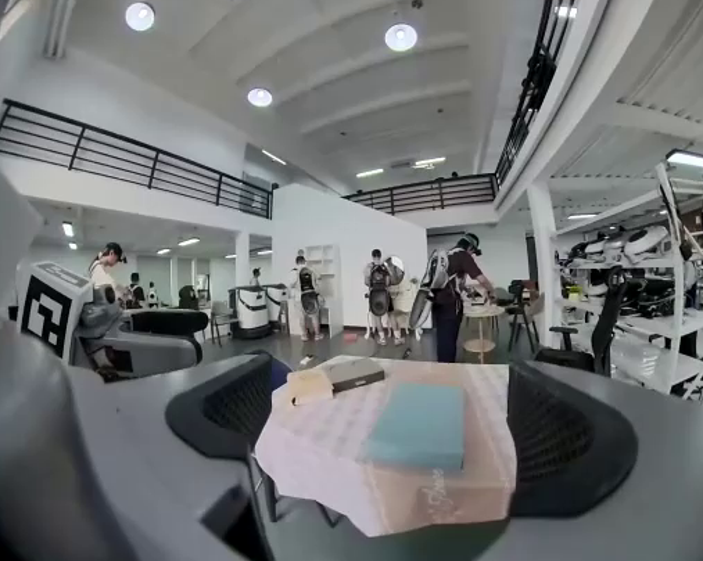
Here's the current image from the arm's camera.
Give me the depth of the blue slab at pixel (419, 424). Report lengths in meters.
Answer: That's 0.502 meters.
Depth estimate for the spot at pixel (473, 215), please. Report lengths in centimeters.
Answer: Estimated at 458.3 centimeters.
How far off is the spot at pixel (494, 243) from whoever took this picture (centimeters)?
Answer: The camera is 518.4 centimeters from the spot at pixel (494, 243).
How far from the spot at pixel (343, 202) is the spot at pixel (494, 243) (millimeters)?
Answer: Roughly 4487 millimeters in a straight line.
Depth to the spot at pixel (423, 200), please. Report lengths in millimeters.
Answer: It's 5276 millimeters away.
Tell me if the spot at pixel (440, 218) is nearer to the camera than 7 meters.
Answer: Yes
